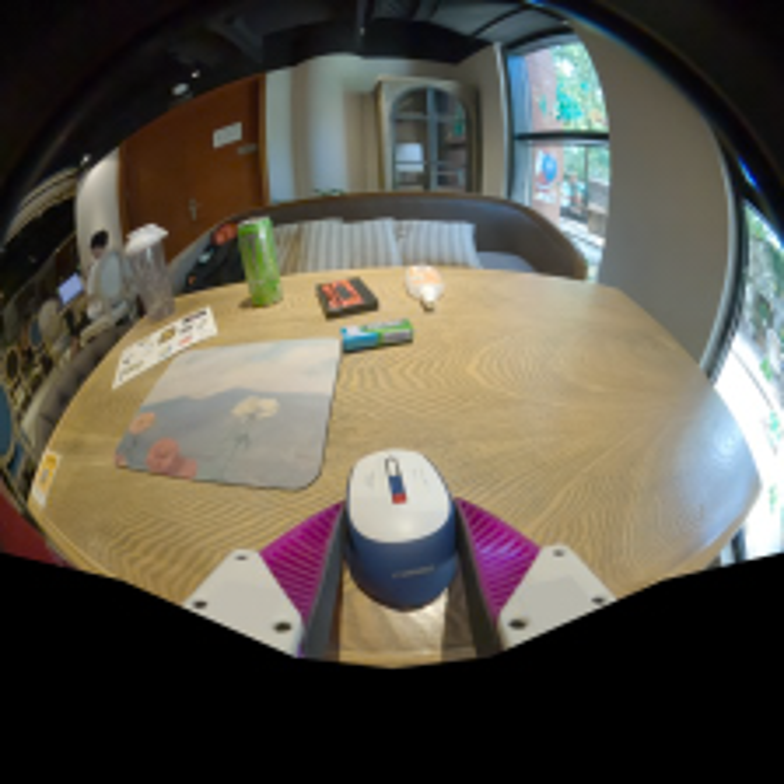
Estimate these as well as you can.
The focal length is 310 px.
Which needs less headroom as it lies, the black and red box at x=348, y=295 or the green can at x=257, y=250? The black and red box
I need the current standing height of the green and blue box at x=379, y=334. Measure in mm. Around 21 mm
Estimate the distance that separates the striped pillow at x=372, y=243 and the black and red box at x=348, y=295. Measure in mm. Around 873 mm
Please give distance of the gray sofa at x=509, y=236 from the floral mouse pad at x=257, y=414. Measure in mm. Around 1463 mm
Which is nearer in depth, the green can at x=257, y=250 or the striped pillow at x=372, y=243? The green can
